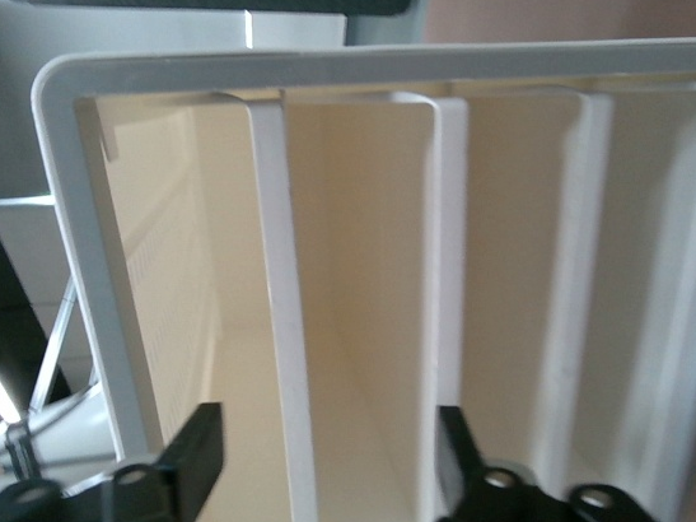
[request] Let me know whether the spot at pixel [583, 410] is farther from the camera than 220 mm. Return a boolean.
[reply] True
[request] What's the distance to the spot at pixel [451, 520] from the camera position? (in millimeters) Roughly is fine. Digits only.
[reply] 91
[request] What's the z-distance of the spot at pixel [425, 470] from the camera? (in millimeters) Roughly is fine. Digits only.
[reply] 254
